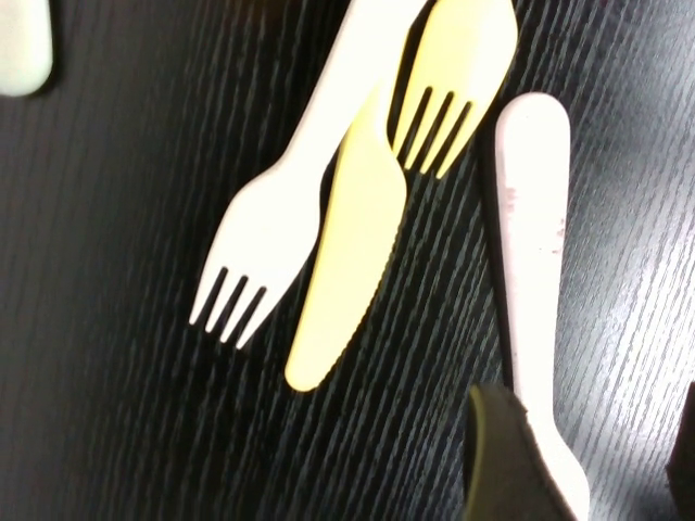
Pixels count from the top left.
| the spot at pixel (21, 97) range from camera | 182 mm |
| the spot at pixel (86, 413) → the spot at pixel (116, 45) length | 109 mm |
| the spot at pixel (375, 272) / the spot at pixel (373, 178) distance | 28 mm |
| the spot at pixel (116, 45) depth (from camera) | 182 mm |
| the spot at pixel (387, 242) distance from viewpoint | 195 mm |
